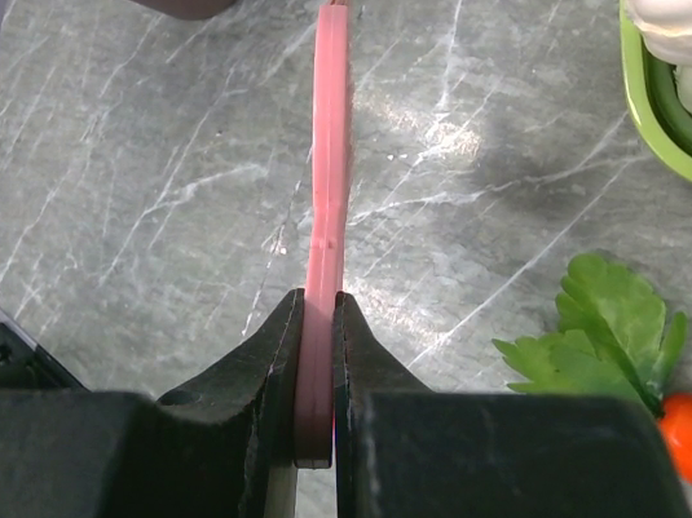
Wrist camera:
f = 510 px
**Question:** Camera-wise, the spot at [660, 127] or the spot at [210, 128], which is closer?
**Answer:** The spot at [660, 127], it seems.

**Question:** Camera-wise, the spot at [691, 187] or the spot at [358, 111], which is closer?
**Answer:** The spot at [691, 187], it seems.

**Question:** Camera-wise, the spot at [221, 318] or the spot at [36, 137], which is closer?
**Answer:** The spot at [221, 318], it seems.

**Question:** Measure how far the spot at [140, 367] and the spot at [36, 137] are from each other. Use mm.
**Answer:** Close to 311 mm.

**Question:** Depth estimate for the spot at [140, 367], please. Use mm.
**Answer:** The depth is 522 mm.

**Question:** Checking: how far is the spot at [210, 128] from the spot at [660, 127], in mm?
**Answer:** Approximately 361 mm.

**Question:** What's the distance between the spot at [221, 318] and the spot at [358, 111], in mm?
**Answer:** Just about 222 mm.

